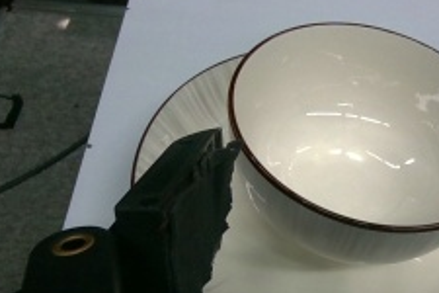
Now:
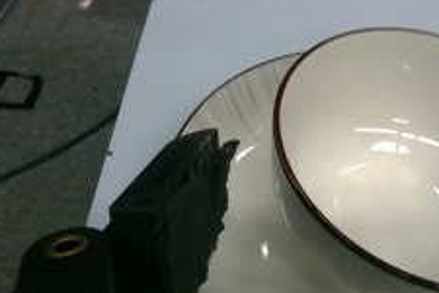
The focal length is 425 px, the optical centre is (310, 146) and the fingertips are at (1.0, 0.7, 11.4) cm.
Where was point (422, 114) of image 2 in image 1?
[362, 98]
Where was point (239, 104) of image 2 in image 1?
[206, 99]
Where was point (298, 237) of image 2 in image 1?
[266, 216]
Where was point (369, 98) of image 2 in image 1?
[316, 85]
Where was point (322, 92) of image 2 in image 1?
[273, 82]
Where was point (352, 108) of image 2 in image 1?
[300, 95]
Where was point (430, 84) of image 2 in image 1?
[368, 69]
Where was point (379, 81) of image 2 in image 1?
[323, 69]
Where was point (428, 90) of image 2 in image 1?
[366, 74]
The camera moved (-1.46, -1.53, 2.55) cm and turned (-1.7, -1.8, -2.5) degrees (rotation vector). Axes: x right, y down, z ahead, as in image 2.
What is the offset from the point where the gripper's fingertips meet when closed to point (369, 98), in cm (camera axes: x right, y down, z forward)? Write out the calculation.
In image 1: (316, 85)
Lens distortion: small
Corrected for the turn = (316, 85) rotated by (1.7, 1.8, 2.5) degrees = (332, 73)
Disparity in x = 332 − 369 = -37 px
Pixels from centre = 332 − 310 = 22 px
Depth = (focal length × move right − pixels from centre × move ahead) ÷ disparity = (425 × (-1.46) − 22 × 2.55) ÷ (-37) = (-620.5 − 56.1) ÷ (-37) = -676.6 ÷ (-37) = 18.3 cm
Right of the camera = (x − centre x) × depth ÷ focal length = (369 − 310) × 18.3 ÷ 425 = 2.5 cm
Down from the camera = (y − centre y) × depth ÷ focal length = (98 − 146) × 18.3 ÷ 425 = -2.1 cm
Offset = (right, down, depth) − fingertips = (2.5, -2.1, 18.3) − (1.0, 0.7, 11.4) = (1.5, -2.8, 6.9) cm
Between the fingers? no
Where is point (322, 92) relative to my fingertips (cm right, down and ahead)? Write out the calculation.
In image 1: (273, 82)
Lens distortion: small
Corrected for the turn = (273, 82) rotated by (1.7, 1.8, 2.5) degrees = (289, 68)
Disparity in x = 289 − 322 = -33 px
Pixels from centre = 289 − 310 = -21 px
Depth = (focal length × move right − pixels from centre × move ahead) ÷ disparity = (425 × (-1.46) − (-21) × 2.55) ÷ (-33) = (-620.5 − (-53.55)) ÷ (-33) = -566.95 ÷ (-33) = 17.2 cm
Right of the camera = (x − centre x) × depth ÷ focal length = (322 − 310) × 17.2 ÷ 425 = 0.5 cm
Down from the camera = (y − centre y) × depth ÷ focal length = (92 − 146) × 17.2 ÷ 425 = -2.2 cm
Offset = (right, down, depth) − fingertips = (0.5, -2.2, 17.2) − (1.0, 0.7, 11.4) = (-0.5, -2.9, 5.8) cm
Between the fingers? no
